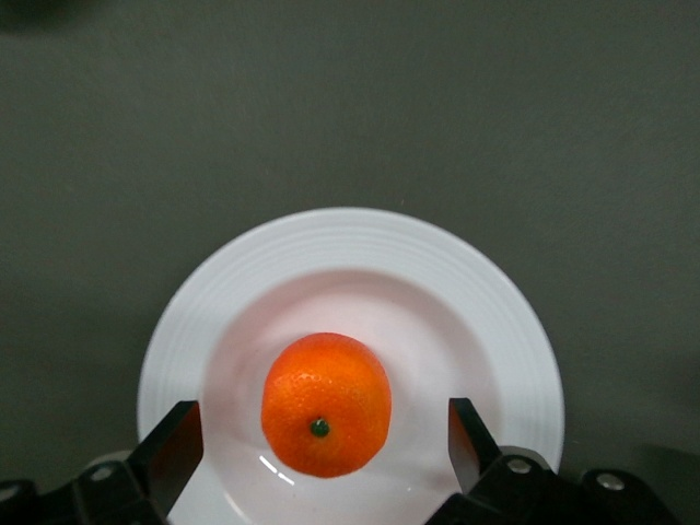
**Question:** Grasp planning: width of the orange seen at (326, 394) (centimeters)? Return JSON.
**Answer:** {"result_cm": 6.1}

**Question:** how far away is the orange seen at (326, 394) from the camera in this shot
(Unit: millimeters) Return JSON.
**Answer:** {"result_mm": 189}

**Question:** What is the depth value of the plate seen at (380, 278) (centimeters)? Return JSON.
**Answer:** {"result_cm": 22.6}

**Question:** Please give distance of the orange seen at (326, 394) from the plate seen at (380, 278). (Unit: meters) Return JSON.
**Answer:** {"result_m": 0.068}

